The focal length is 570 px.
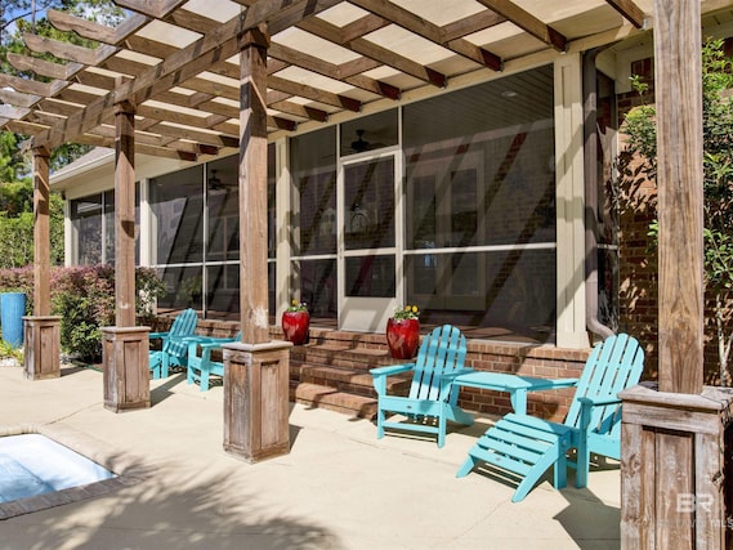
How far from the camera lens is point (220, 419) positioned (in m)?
5.07

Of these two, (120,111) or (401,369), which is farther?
(120,111)

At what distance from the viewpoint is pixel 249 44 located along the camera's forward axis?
3.89 m

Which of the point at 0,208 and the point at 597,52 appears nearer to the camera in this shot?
the point at 597,52

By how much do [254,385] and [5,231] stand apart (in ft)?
43.5

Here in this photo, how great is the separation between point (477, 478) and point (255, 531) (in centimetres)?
144

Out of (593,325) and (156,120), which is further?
(156,120)

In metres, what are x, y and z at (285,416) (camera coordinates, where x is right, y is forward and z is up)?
(-0.57, 3.98, -0.99)

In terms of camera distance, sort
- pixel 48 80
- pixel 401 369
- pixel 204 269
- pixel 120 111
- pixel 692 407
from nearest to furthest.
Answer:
pixel 692 407 < pixel 401 369 < pixel 120 111 < pixel 204 269 < pixel 48 80

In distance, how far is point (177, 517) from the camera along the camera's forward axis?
297 centimetres

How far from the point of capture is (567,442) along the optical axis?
328 cm

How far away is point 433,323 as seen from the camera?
7.59 meters

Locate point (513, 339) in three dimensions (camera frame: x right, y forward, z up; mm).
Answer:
(1476, 5794, -649)

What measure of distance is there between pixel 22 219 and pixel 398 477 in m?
16.2

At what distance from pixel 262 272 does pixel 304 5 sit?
1784mm

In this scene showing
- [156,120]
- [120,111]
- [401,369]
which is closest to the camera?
[401,369]

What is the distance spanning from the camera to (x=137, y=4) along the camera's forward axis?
12.5 ft

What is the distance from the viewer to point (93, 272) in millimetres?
8195

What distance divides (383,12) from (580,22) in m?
1.62

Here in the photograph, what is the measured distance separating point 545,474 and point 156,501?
2.34 m

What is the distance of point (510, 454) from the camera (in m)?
3.32

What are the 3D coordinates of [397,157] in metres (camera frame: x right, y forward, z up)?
(0.33, 6.21, 1.27)

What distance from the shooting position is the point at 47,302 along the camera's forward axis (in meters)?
7.16
